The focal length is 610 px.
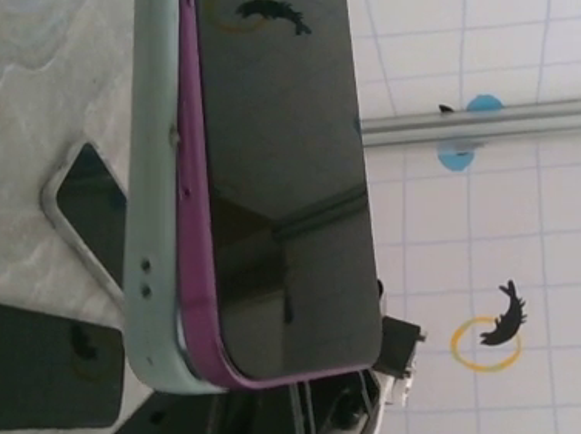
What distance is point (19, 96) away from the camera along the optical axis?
412 millimetres

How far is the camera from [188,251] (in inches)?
4.27

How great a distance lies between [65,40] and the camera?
46.3 cm

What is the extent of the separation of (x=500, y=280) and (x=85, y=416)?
19.62 inches

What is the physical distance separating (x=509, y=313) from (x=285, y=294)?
0.634 metres

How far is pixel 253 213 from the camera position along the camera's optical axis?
0.120m

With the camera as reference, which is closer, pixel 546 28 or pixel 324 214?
pixel 324 214

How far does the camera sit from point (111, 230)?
1.554 ft

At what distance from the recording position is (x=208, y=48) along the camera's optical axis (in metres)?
0.116

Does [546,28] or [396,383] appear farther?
[546,28]

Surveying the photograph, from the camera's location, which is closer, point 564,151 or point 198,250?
point 198,250

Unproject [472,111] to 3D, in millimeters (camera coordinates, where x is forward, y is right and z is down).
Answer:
(787, 238, -137)

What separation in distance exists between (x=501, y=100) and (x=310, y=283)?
70.4 centimetres

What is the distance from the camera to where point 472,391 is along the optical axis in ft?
2.201

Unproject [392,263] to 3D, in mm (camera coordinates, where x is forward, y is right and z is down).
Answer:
(765, 131, 61)

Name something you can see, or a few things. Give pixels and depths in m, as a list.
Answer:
- silver-rimmed phone (94, 210): 0.456 m
- dark screen (279, 148): 0.131 m

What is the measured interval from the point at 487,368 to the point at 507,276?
0.117 m

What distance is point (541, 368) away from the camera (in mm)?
659
